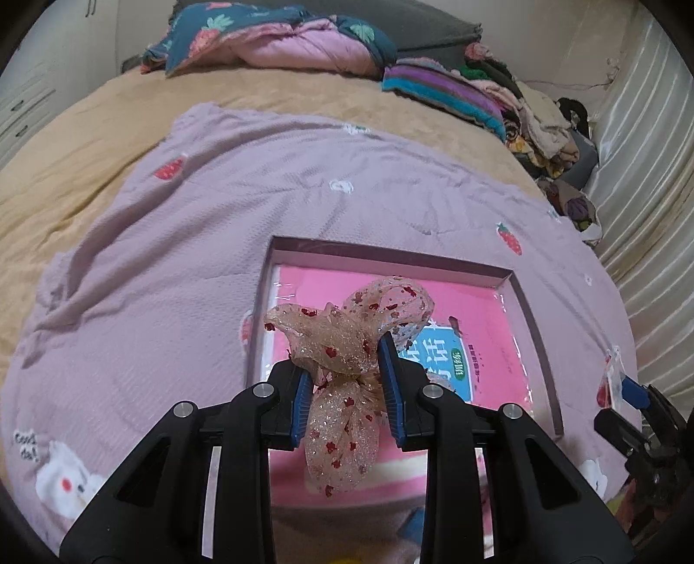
measured depth of point (255,320)	0.19 m
farther from viewpoint point (461,202) vs point (402,322)	point (461,202)
point (229,263) camera range	0.24 m
point (487,227) ↔ point (394,306) distance	0.38 m
camera range to point (487,227)	0.41 m
excess range of point (284,82) relative to point (394,306)	0.57 m
3D dist point (284,82) to point (255,320)	0.87 m
3D dist point (229,263) to point (402,322)	0.19 m
